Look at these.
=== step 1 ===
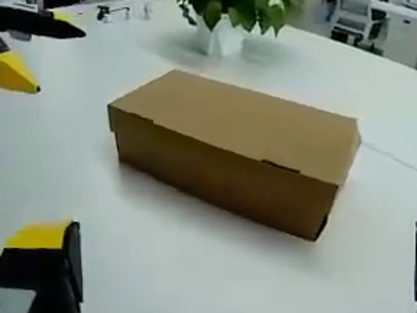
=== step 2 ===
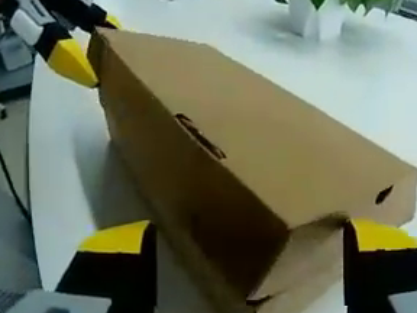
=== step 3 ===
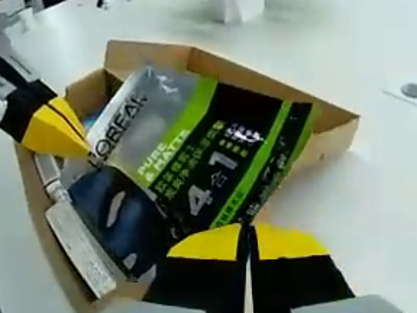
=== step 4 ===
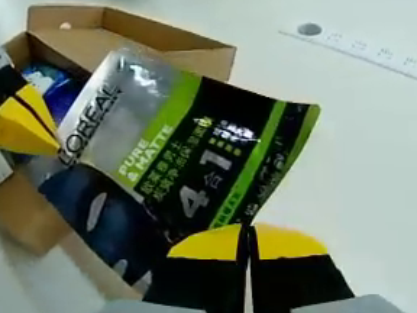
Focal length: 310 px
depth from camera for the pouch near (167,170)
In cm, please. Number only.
15.7
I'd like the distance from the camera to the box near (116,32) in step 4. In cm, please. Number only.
46.5
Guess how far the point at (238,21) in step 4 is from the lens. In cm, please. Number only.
47.8
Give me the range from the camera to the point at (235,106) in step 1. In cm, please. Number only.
39.1
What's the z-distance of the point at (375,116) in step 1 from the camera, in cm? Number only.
56.5
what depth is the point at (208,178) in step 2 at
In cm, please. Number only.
12.1
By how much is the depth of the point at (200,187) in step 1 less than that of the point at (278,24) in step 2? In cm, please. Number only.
38.6
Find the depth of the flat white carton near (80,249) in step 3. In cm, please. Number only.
21.9
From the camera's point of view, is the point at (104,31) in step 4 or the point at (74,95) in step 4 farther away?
point at (104,31) in step 4
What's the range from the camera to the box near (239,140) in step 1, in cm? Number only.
32.7
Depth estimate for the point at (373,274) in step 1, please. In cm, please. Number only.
27.9
